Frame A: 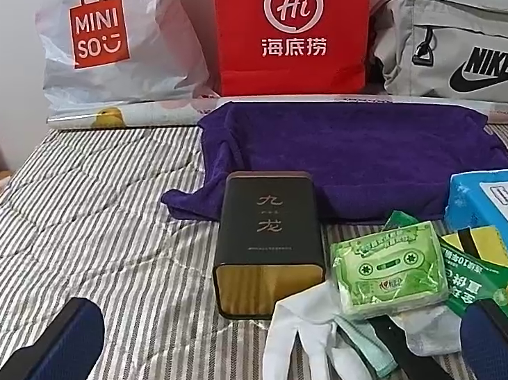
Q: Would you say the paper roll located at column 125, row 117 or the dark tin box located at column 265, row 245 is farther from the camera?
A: The more distant is the paper roll.
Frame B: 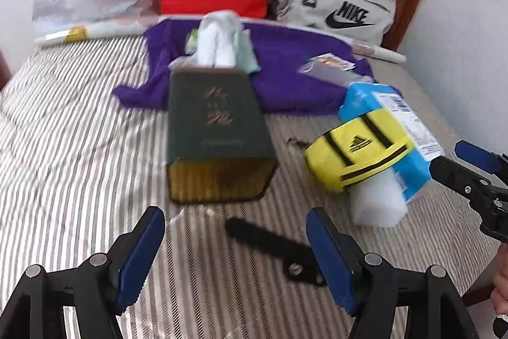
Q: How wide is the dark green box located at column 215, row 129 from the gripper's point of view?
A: Around 0.075 m, I'd say.
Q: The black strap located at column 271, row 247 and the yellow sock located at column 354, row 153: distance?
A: I'd say 0.118 m.
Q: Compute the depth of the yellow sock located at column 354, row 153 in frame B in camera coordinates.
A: It's 0.217 m away.
